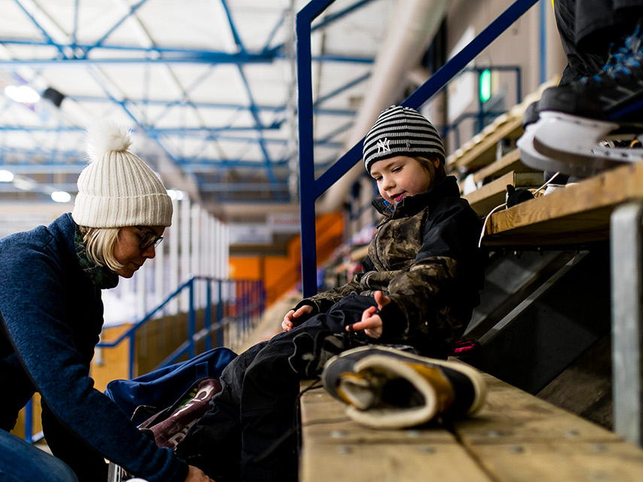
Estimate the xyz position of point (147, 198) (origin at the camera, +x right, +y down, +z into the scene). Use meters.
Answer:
(-0.43, -0.11, 1.43)

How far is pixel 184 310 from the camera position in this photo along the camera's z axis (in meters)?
10.1

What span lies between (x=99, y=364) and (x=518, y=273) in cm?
493

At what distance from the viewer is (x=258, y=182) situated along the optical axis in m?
20.1

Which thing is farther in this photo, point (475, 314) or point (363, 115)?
point (363, 115)

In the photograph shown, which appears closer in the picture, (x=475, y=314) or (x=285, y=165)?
(x=475, y=314)

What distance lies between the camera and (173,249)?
8441mm

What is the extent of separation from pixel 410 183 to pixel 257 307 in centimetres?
1240

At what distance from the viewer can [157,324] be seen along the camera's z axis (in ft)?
24.4

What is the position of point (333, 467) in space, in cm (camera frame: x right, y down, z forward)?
(1, 25, 65)

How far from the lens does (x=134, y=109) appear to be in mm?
11035

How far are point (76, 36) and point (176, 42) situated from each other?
5.01 ft

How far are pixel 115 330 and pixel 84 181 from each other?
20.6ft

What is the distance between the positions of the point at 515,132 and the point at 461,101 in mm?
4193

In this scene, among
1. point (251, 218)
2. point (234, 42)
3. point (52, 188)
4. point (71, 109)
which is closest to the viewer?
point (234, 42)

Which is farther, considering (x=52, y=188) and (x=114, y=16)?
(x=52, y=188)

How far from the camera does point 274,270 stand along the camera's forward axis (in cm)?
2080

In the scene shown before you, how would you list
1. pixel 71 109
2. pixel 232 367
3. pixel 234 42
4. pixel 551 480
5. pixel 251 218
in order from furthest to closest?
pixel 251 218, pixel 71 109, pixel 234 42, pixel 232 367, pixel 551 480

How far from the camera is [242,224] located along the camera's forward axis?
1950cm

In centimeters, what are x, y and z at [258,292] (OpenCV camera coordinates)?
(-149, 122, 1385)

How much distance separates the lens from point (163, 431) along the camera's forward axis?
4.54ft

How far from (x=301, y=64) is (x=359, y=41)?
6125mm

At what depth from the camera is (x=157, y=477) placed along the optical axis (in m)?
1.11
